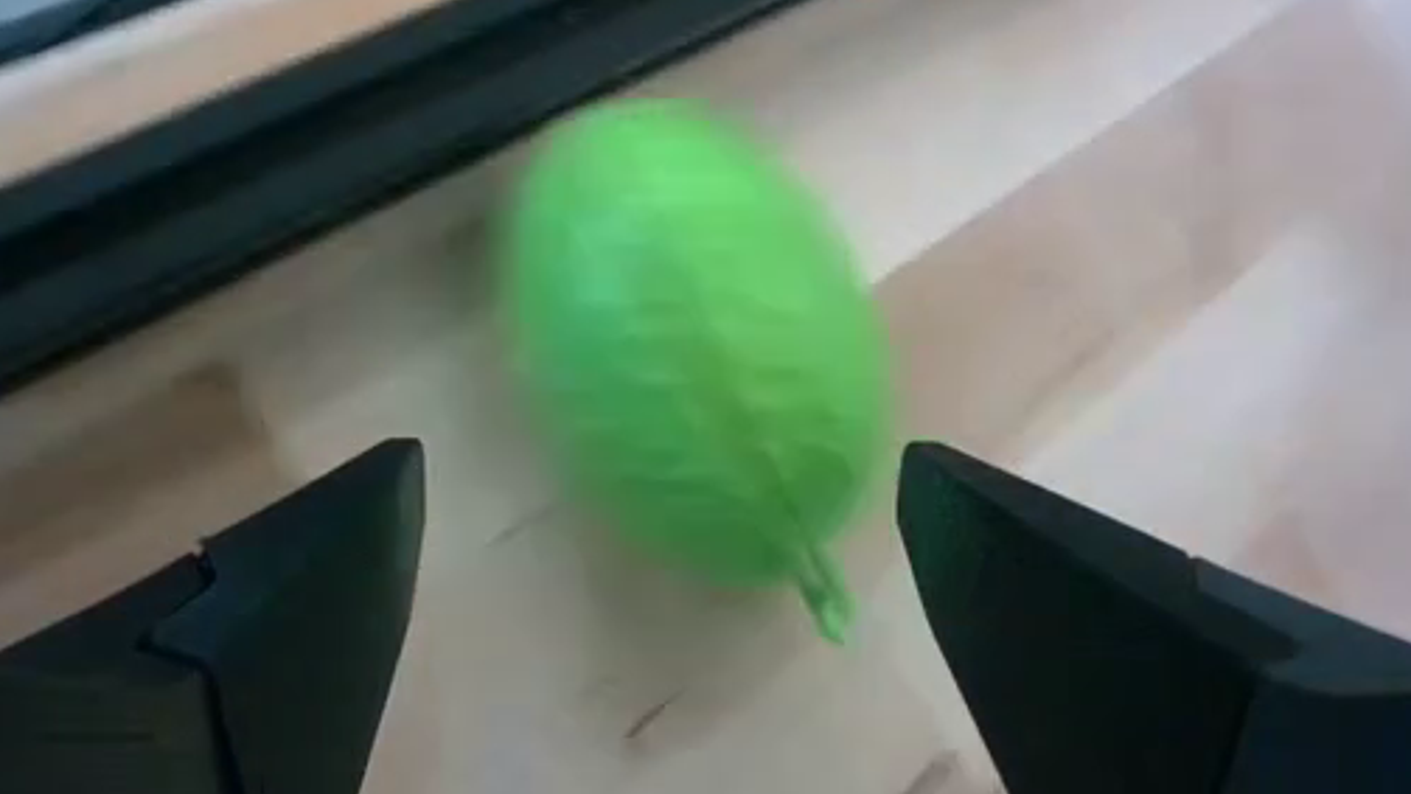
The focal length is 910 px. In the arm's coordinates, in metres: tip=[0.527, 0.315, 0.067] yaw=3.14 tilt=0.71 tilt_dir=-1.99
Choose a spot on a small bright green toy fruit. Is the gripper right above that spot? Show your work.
Small bright green toy fruit: at (694, 340)
Going straight down, the gripper lands at: (665, 478)
Error right in the picture ≈ 0.001 m
Error up in the picture ≈ 0.016 m
Picture right, in the arm's axes = (cos(yaw), sin(yaw)) = (cos(3.14), sin(3.14)) = (-1.000, 0.002)
Picture up, in the arm's axes = (-sin(yaw), cos(yaw)) = (-0.002, -1.000)
Move = error right · picture right + error up · picture up = 0.001 · (-1.000, 0.002) + 0.016 · (-0.002, -1.000) = (-0.001, -0.016) m
New position = tip + move = (0.527, 0.315) + (-0.001, -0.016) = (0.526, 0.299) m
Length of the move = √((-0.001)² + (-0.016)²) = 0.016 m
Lined up (within 0.02 m)? 0.016 < 0.02, so yes
